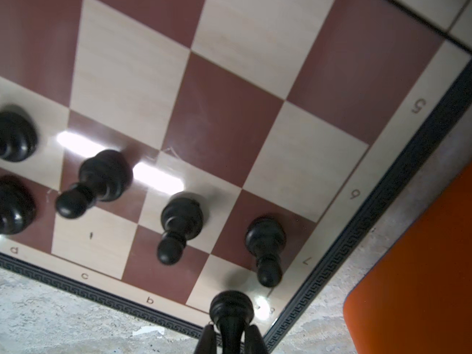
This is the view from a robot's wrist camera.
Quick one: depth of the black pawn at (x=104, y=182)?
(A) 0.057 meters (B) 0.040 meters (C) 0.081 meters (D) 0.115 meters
(C)
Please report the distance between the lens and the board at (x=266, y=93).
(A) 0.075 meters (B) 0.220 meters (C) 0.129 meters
(A)
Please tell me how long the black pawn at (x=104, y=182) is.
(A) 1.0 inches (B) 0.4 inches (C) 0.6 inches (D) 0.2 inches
(A)
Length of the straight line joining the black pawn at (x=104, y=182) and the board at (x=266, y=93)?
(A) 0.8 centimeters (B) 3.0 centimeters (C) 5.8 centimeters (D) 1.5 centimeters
(C)
